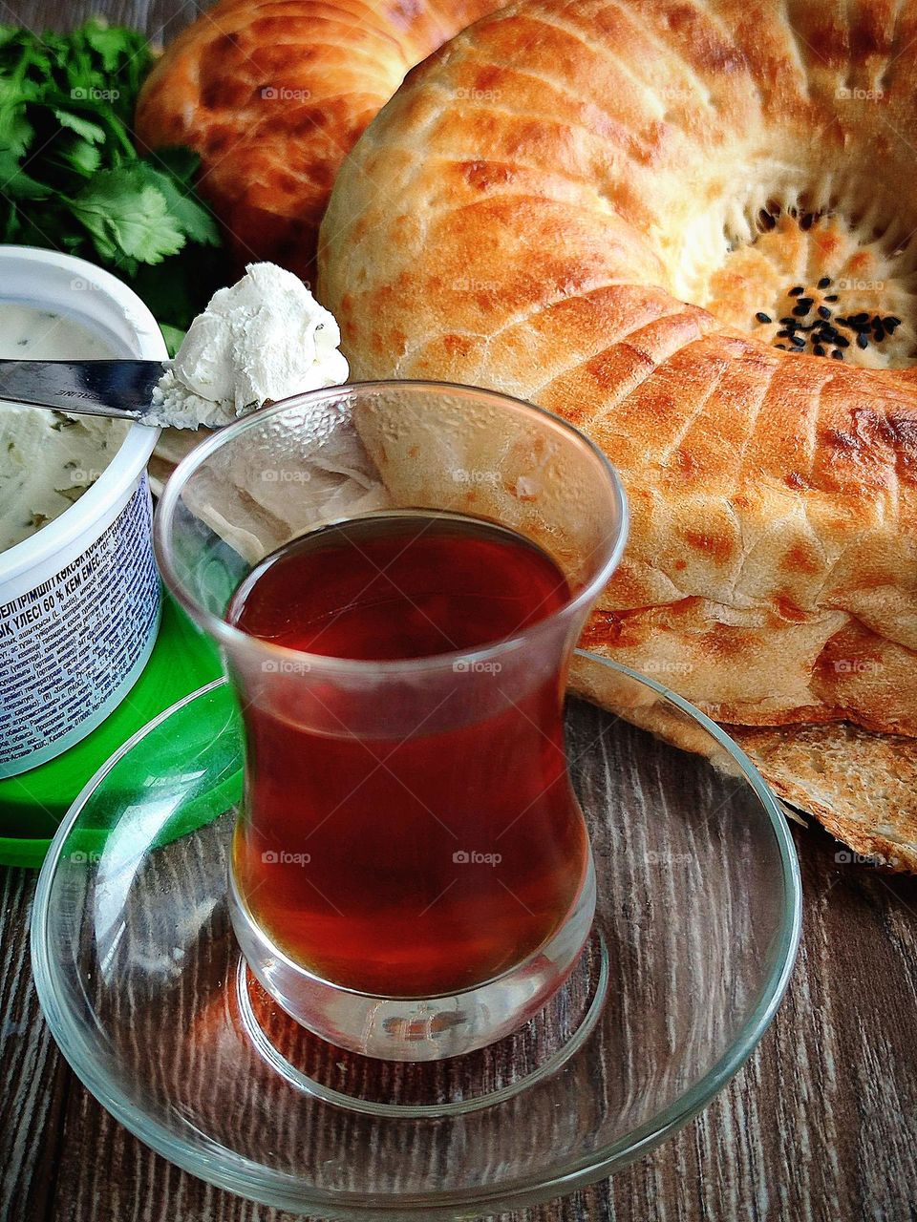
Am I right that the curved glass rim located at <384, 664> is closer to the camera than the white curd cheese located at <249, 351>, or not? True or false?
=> True.
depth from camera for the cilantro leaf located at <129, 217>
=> Approximately 42.3 cm.
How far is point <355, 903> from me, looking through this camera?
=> Approximately 28.3 cm.
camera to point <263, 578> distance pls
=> Approximately 28.9 cm.
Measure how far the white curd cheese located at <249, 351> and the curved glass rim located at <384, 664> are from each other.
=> Approximately 11.0 cm.
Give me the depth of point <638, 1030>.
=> Approximately 29.5 cm.
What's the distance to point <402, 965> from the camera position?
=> Approximately 28.6 cm.
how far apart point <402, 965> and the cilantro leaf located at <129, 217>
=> Approximately 20.6 cm.
